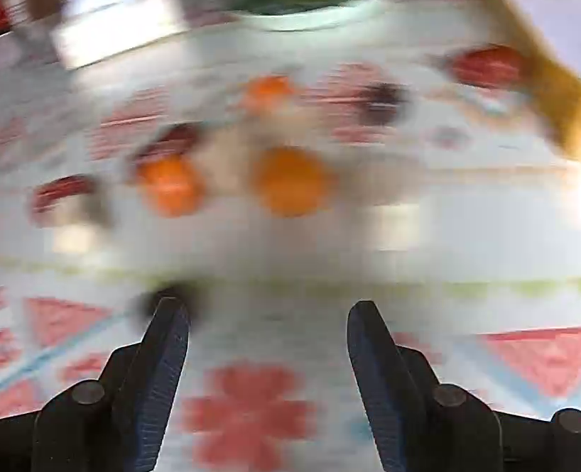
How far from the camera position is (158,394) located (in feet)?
0.287

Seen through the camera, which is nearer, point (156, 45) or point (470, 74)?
point (470, 74)

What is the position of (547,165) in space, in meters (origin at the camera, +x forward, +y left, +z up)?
(0.205, -0.140, 0.035)

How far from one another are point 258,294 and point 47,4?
3.355 feet

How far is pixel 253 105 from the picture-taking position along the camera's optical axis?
0.260m

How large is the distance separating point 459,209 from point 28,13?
1106 millimetres

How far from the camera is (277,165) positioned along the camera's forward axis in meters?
0.205

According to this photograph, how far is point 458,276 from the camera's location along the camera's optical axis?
18.1 cm

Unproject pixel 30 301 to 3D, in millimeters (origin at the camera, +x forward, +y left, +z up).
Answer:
(223, 152, -42)

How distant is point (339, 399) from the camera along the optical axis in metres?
0.160

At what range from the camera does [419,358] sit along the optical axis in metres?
0.095

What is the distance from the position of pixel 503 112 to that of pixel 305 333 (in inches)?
7.03

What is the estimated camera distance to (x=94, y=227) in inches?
8.89

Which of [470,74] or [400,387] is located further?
[470,74]

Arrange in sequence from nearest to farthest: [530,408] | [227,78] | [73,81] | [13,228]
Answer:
[530,408]
[13,228]
[227,78]
[73,81]

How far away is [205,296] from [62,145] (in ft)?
0.721

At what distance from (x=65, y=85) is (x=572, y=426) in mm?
497

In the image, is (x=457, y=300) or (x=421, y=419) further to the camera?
(x=457, y=300)

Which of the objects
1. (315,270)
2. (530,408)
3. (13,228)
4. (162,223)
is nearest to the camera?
(530,408)

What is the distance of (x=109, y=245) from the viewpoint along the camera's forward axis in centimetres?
23.9

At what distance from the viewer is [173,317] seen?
0.353 ft

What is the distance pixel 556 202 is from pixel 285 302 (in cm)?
14.3

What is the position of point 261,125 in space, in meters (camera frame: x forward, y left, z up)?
(0.278, 0.019, 0.072)
